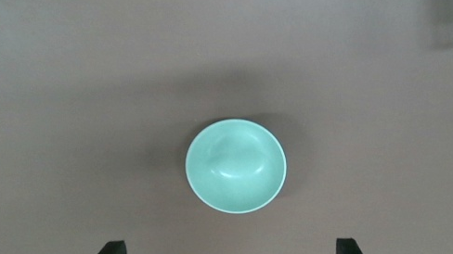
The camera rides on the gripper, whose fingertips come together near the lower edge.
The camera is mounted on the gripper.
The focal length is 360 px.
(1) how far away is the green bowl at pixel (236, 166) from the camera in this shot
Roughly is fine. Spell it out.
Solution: twenty-one inches
